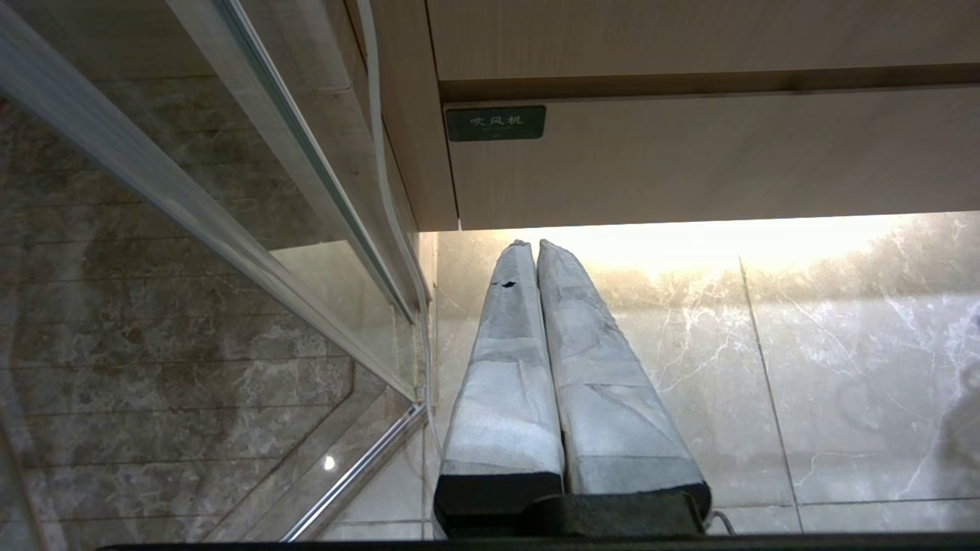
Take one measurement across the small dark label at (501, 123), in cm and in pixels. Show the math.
Real size ≈ 9.7 cm
Edges: (447, 126), (544, 122)
Size in pixels = √((544 − 447)² + (126 − 122)²) = 97 px
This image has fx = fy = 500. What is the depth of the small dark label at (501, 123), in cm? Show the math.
Depth = focal length × real size / size in pixels = 500 × 9.7 / 97 = 50.0 cm
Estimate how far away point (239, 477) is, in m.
0.785
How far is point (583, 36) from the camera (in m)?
0.403
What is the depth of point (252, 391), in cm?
84.4
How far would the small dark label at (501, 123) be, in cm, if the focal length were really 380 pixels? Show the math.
Depth = focal length × real size / size in pixels = 380 × 9.7 / 97 = 38.0 cm
